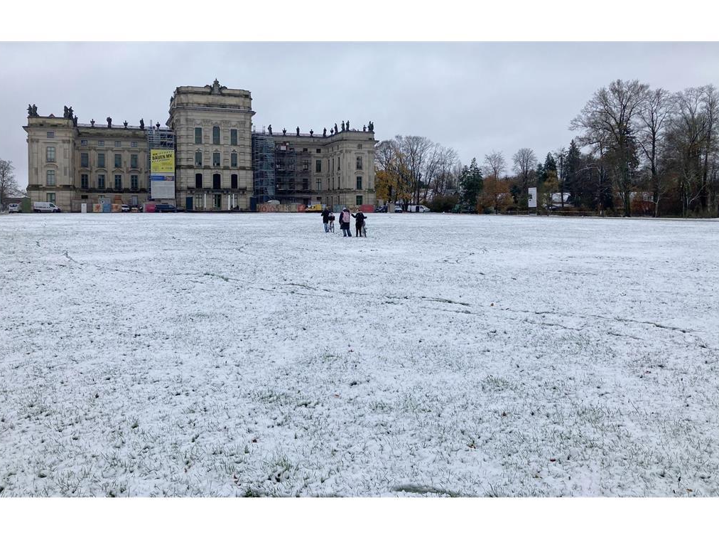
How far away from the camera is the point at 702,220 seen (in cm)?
4897

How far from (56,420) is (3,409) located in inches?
26.5

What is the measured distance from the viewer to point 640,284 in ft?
40.9

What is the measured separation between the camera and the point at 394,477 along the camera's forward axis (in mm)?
4491

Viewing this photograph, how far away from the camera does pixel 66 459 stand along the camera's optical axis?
4.68m

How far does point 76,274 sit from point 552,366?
1078 cm

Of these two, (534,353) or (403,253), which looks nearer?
(534,353)

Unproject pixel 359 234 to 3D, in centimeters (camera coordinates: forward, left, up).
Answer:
(2588, 2, 158)

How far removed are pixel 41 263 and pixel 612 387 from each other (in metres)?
14.1

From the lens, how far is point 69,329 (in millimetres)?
8335

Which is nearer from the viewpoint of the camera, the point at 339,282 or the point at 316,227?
the point at 339,282

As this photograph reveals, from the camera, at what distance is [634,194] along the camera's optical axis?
2456 inches

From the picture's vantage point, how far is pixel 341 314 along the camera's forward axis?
9.47m

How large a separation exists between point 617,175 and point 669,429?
58.8 metres

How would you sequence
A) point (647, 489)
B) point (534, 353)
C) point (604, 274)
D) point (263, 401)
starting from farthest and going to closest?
point (604, 274) → point (534, 353) → point (263, 401) → point (647, 489)

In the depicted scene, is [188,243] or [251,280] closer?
[251,280]

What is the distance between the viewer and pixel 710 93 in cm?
5273

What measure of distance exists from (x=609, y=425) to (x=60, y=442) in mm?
4872

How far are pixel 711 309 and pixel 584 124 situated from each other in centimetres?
5771

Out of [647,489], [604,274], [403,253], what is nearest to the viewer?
[647,489]

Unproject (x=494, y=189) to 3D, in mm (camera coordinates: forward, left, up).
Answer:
(79952, -18552, 11011)

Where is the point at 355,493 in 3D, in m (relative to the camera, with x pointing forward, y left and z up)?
(4.33, 0.03, -1.66)

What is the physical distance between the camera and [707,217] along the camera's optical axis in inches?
2117
